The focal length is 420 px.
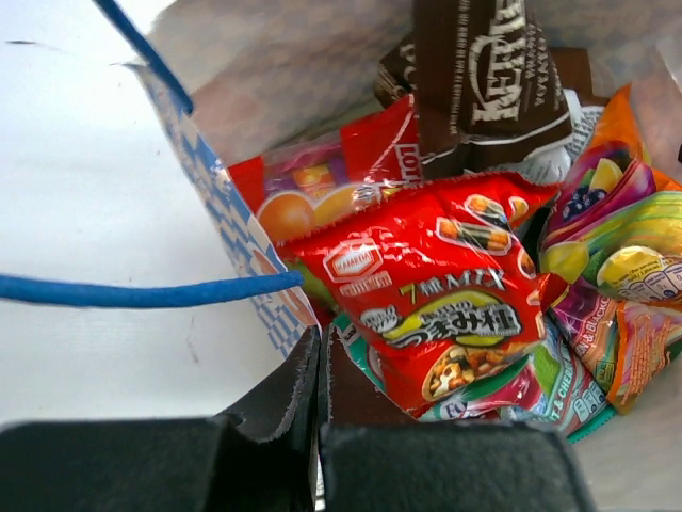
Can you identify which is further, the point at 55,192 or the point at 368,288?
the point at 55,192

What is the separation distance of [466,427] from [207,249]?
15.28 inches

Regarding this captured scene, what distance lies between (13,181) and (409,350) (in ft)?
1.256

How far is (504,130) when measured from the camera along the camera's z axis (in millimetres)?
186

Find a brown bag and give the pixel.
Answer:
(490, 75)

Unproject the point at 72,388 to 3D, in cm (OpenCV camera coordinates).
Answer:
(-22.0, 10.3, 32.9)

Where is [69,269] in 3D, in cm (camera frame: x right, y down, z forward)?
(-23.8, 0.8, 35.2)

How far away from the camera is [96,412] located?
33.0 cm

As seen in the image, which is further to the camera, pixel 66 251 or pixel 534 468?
pixel 66 251

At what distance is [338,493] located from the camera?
0.031 meters

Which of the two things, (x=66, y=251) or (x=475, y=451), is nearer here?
(x=475, y=451)

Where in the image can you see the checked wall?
[229,203]

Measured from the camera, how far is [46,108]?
1.250 feet

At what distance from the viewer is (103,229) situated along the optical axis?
369mm

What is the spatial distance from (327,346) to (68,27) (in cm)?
47.2

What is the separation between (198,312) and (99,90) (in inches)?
9.47

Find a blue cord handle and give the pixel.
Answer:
(139,290)

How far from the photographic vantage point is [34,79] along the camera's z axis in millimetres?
385

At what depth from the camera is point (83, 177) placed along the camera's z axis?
0.376 metres

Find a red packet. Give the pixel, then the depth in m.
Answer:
[437, 288], 0.159 m

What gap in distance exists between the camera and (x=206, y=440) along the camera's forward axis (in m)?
0.033
